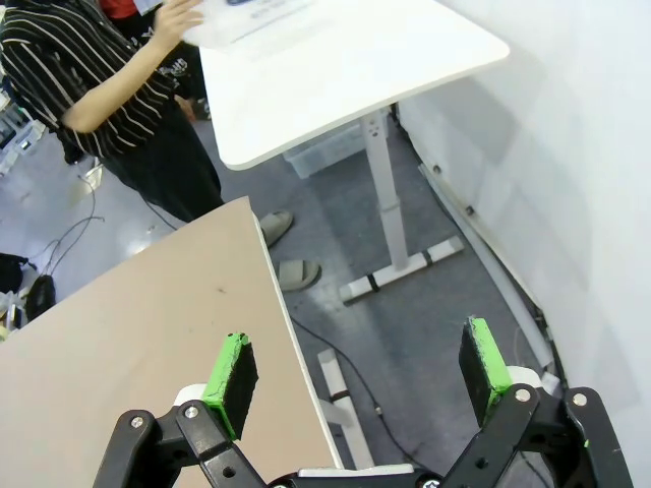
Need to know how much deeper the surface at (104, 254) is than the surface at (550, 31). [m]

1.478 metres

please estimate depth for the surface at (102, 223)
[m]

2.128 metres

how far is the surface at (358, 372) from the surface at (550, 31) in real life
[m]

1.187 metres

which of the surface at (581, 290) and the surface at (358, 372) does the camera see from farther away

The surface at (358, 372)

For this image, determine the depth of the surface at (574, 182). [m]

0.660 metres

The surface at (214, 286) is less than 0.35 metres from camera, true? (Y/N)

N

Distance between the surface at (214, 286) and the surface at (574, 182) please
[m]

0.739 metres

